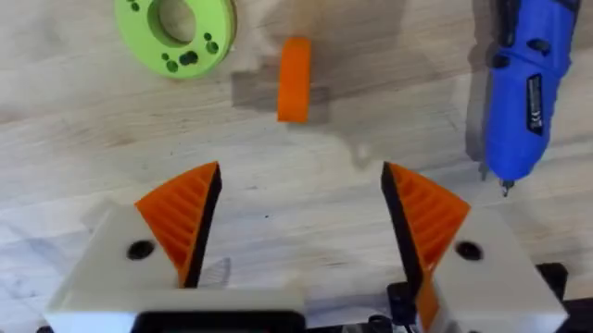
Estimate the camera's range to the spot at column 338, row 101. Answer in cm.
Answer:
approximately 30.4 centimeters
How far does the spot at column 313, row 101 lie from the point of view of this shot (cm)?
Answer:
approximately 30.5 centimeters
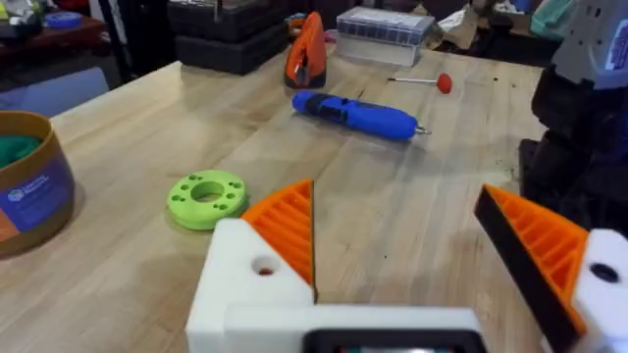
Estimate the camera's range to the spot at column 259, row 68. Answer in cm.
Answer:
approximately 77.7 centimeters
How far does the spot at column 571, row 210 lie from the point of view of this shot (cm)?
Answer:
approximately 40.7 centimeters
